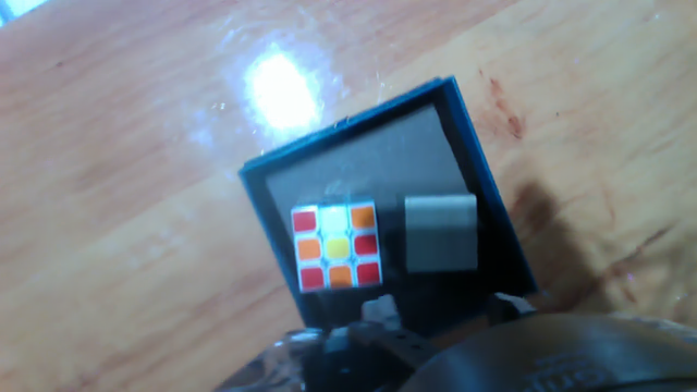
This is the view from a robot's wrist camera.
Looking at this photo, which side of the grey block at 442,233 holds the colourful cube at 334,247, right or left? left
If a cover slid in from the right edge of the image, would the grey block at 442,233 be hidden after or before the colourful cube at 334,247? before
